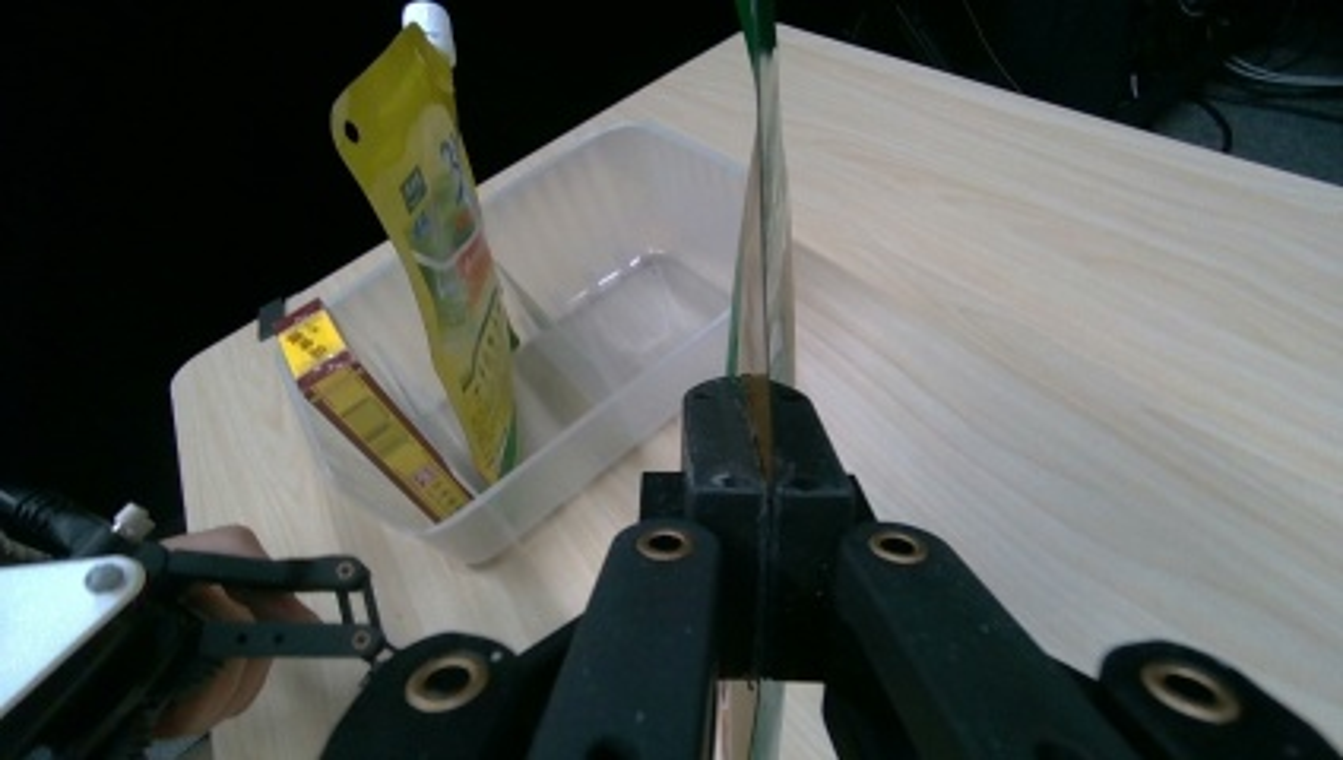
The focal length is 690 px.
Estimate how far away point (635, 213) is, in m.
0.438
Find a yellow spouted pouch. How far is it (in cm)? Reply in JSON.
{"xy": [432, 239], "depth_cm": 25.0}
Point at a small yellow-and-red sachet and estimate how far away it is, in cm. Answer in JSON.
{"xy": [372, 422], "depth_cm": 28.4}
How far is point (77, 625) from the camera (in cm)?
16.4
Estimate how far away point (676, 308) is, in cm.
42.3
